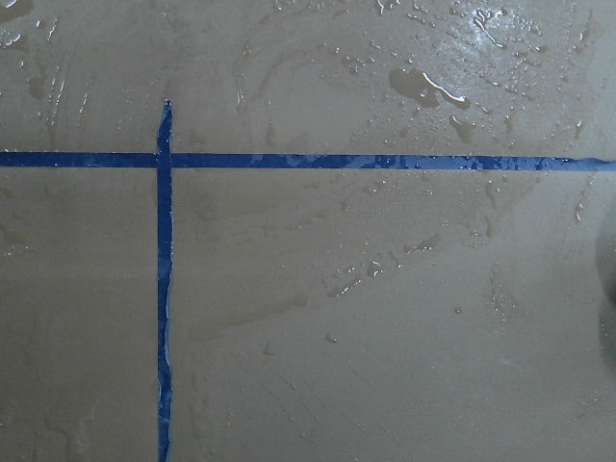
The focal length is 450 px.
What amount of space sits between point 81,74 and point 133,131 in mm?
52

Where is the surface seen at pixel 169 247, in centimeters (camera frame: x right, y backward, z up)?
(-9.6, -31.1, -1.0)

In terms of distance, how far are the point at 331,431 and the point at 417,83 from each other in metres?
0.260

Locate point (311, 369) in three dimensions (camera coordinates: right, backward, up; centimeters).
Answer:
(0.2, -31.9, -9.7)

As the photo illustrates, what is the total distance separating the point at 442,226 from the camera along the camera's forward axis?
32.8 centimetres

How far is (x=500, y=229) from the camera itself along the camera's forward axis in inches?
13.07

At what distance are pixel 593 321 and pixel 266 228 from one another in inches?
10.09

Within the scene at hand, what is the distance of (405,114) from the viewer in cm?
32.7

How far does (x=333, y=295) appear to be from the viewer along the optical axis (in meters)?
0.321

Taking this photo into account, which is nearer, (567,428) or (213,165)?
(213,165)

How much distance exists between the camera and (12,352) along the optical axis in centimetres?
30.2

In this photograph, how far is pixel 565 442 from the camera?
335 millimetres

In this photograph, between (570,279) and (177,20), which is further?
(570,279)

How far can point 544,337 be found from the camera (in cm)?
33.4

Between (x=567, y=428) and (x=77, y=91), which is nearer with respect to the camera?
(x=77, y=91)

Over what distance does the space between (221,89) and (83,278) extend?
0.531ft

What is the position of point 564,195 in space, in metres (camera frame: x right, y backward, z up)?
(0.193, -0.337, 0.028)

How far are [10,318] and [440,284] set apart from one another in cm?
30.0

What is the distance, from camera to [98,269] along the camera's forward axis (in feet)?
1.008

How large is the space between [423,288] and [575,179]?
0.470ft

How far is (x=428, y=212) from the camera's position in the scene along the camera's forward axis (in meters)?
0.327
